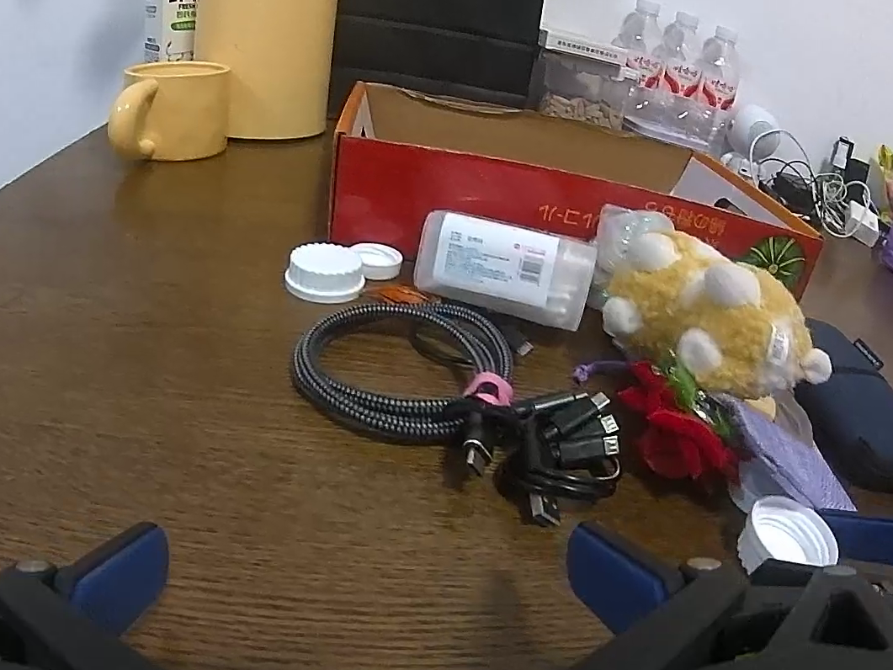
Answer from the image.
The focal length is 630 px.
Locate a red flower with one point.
(681, 439)

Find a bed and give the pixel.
Not in the image

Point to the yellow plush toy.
(705, 315)

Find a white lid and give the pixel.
(786, 540)

